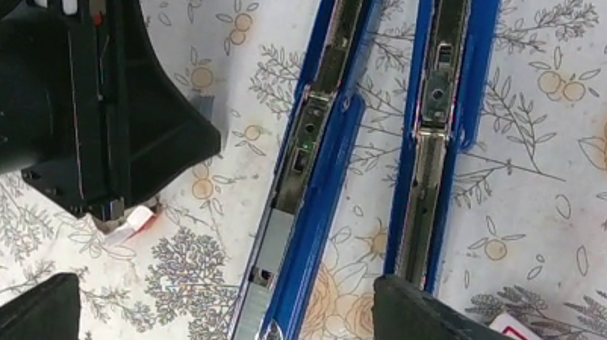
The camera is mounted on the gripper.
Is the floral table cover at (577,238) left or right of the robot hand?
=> Right, I think.
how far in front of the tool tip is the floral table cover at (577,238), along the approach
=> 0.075 m ahead.
